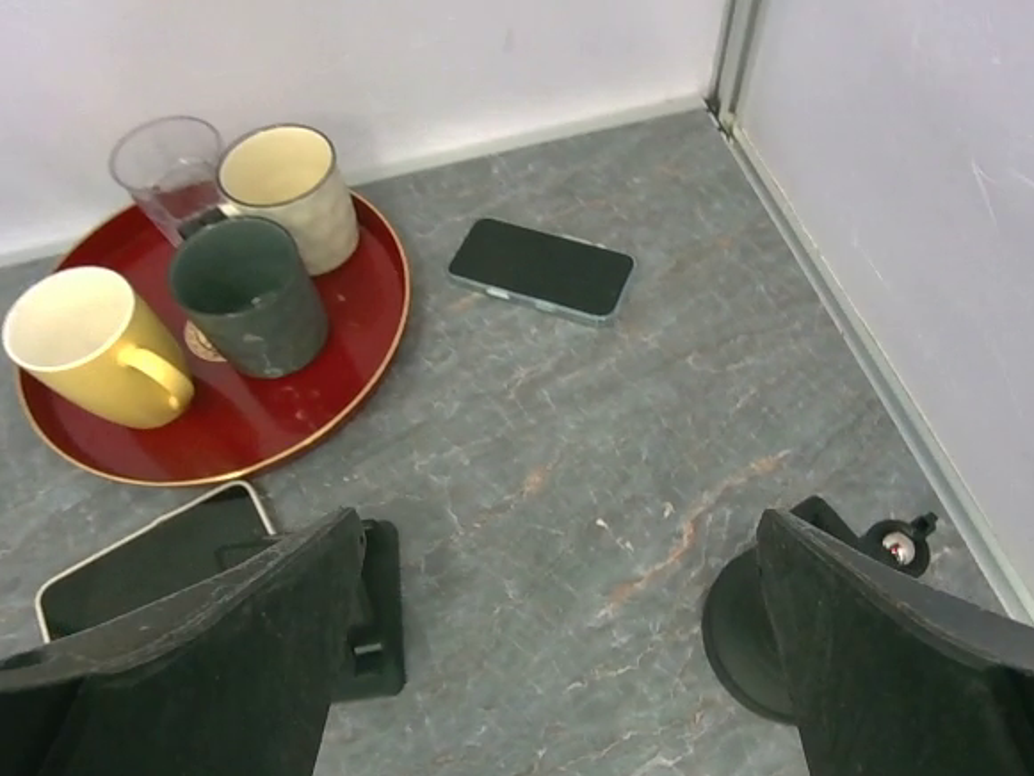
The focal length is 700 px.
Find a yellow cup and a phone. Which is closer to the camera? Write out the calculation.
Yellow cup: pixel (80, 330), depth ≈ 45.5 cm
Phone: pixel (556, 274), depth ≈ 57.4 cm
Comparison: 45.5 < 57.4
Closer: yellow cup
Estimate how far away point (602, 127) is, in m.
0.670
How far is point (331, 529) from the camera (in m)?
0.134
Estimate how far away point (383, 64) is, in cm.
58.6
